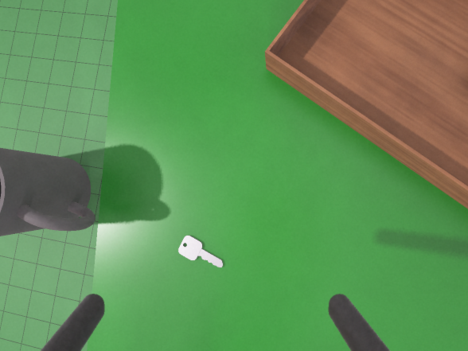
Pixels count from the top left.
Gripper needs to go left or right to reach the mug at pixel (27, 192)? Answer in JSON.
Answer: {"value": "left"}
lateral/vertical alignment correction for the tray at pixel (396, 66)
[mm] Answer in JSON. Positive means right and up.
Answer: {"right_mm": 163, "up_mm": 134}
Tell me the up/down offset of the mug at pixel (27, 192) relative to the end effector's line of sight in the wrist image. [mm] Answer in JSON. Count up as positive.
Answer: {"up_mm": 28}
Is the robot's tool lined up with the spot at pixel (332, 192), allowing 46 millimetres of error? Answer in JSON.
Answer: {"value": false}
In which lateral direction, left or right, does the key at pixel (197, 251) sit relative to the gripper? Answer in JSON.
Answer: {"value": "left"}
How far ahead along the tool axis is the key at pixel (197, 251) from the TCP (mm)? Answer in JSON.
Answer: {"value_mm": 175}
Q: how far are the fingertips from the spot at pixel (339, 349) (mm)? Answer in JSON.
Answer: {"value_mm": 214}
